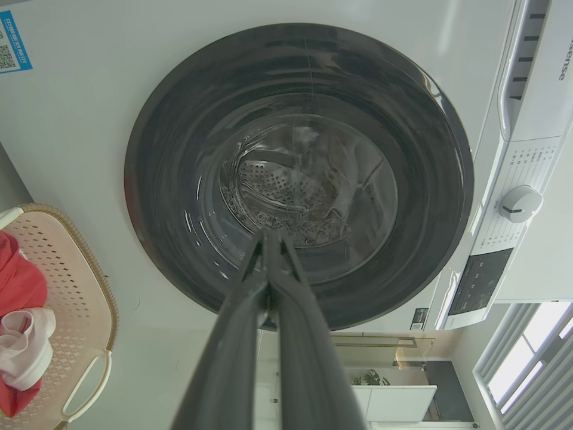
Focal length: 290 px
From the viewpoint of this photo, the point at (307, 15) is 311 mm away.
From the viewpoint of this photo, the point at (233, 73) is 329 mm away.
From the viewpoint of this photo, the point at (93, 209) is 459 mm away.
